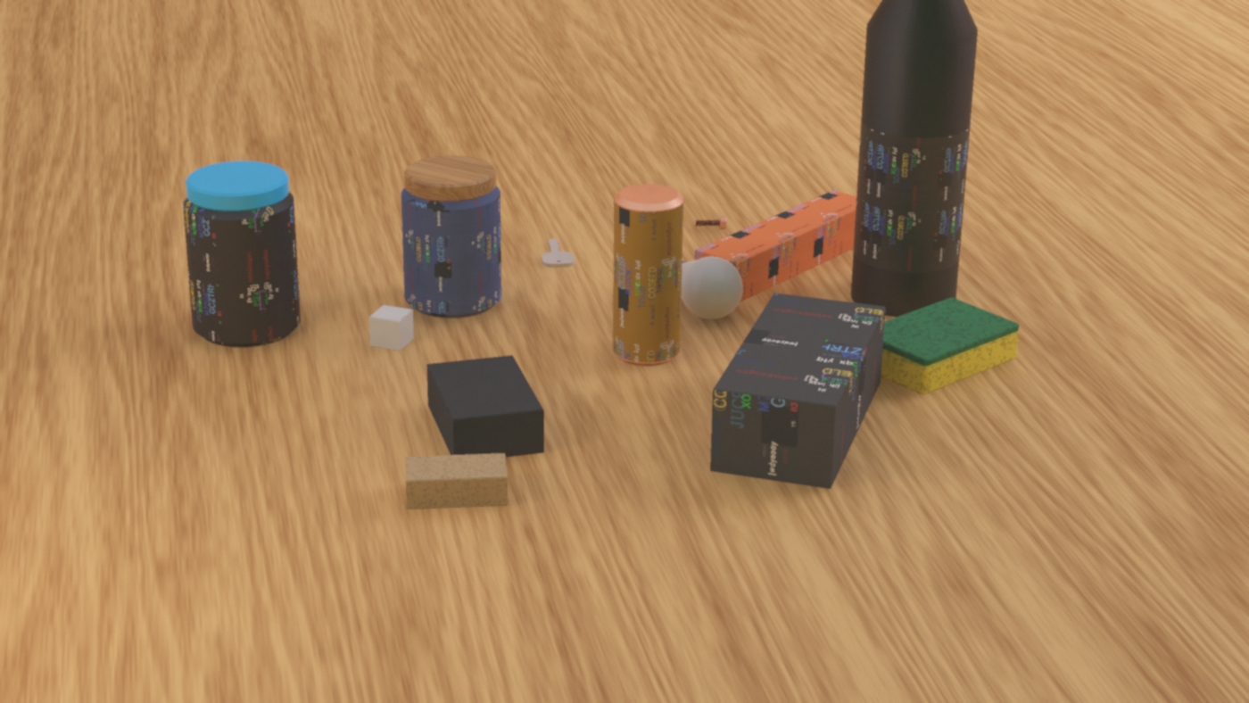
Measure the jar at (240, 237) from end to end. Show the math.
Actual size: about 14.5 cm
Opposite edges: (236, 162), (247, 346)
Size in pixels = sqrt((247 - 236)^2 + (346 - 162)^2) = 184 px
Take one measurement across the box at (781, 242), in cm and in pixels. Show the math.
Actual size: about 5.7 cm
Opposite edges: (770, 217), (796, 275)
Size in pixels = sqrt((796 - 770)^2 + (275 - 217)^2) = 64 px
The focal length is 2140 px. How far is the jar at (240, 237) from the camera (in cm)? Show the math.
Depth = focal length * actual size / size in pixels = 2140 * 14.5 / 184 = 168.6 cm
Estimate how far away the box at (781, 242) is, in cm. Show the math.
Depth = focal length * actual size / size in pixels = 2140 * 5.7 / 64 = 190.6 cm
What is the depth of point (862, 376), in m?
1.547
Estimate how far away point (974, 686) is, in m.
1.255
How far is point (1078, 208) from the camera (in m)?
1.999
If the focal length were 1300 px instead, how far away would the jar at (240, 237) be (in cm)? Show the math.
Depth = focal length * actual size / size in pixels = 1300 * 14.5 / 184 = 102.4 cm
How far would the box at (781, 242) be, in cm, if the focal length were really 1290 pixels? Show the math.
Depth = focal length * actual size / size in pixels = 1290 * 5.7 / 64 = 114.9 cm
